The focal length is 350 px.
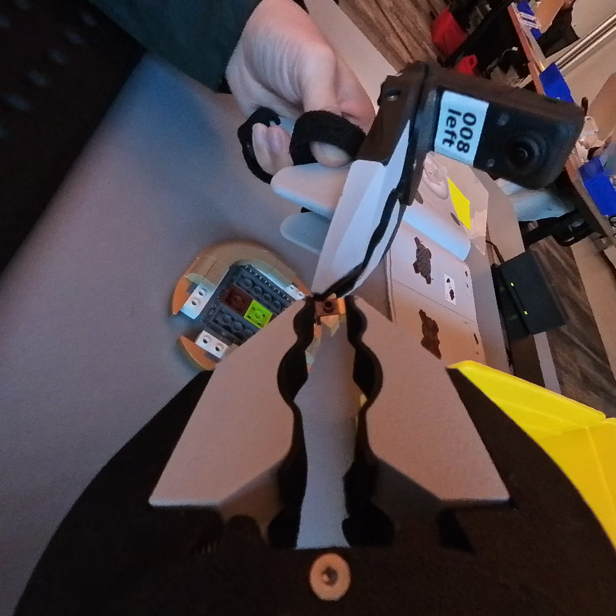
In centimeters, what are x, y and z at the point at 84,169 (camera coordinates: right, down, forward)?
(-12.3, -7.5, 21.5)

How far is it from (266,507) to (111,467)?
32mm

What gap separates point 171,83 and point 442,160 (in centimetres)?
46.2

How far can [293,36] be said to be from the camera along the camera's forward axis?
0.680 ft

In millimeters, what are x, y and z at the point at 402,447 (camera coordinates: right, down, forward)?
(20, 30, 70)

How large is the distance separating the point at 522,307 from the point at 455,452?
0.579m

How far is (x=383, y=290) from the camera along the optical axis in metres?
0.347

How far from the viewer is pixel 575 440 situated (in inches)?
13.49

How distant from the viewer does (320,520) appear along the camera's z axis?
210 mm

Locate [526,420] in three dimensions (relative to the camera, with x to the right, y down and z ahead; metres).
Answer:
(0.202, 0.105, 0.299)

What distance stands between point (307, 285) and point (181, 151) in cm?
12.8

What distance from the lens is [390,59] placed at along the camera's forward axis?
2.775m

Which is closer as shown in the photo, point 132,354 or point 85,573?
point 85,573

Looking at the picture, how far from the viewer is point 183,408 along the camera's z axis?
0.278 feet

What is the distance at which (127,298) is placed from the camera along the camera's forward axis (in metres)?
0.200

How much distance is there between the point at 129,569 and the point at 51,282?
0.167 metres

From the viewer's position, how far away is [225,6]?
22.6cm

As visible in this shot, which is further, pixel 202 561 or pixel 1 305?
pixel 1 305

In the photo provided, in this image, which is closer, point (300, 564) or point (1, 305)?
point (300, 564)

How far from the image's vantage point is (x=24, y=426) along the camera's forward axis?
0.154 meters

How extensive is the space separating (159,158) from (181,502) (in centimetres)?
23.9
